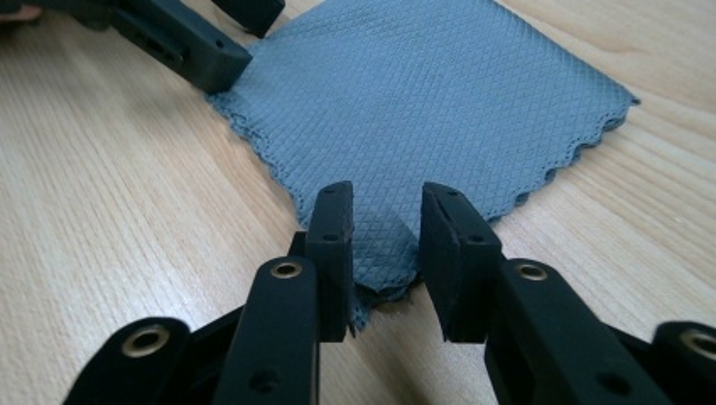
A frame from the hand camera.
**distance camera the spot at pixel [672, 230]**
11.7 cm

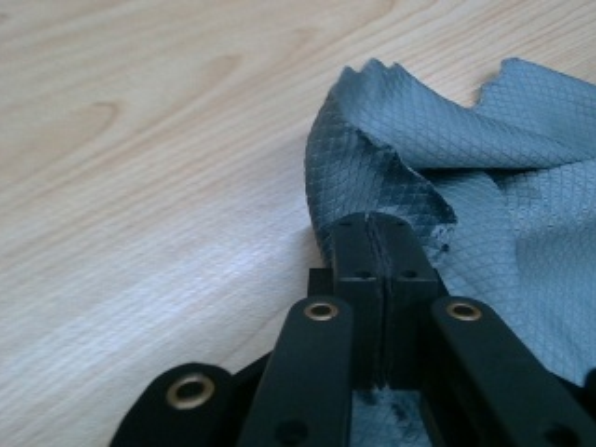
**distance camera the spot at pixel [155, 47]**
16.6 cm

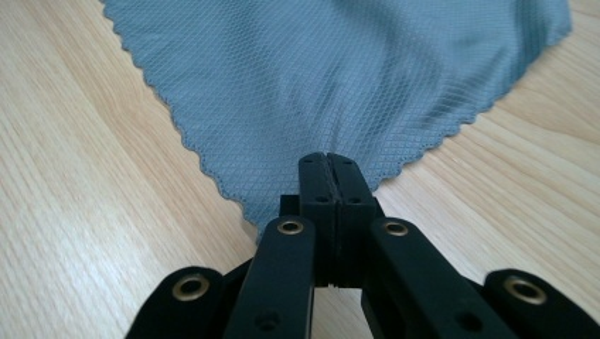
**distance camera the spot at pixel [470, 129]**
14.3 cm

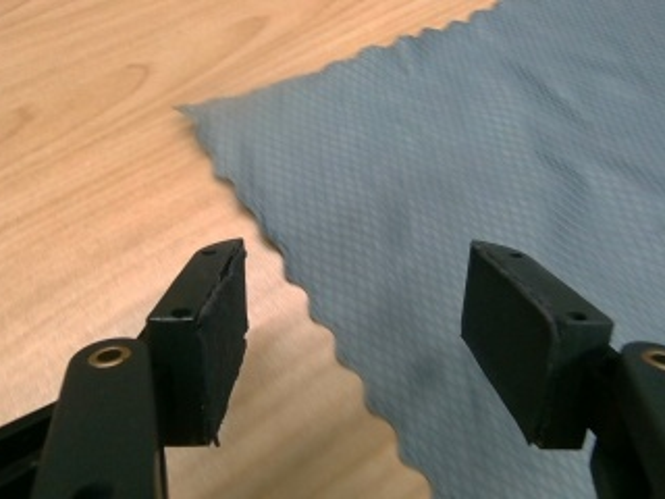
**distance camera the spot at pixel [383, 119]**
15.5 cm

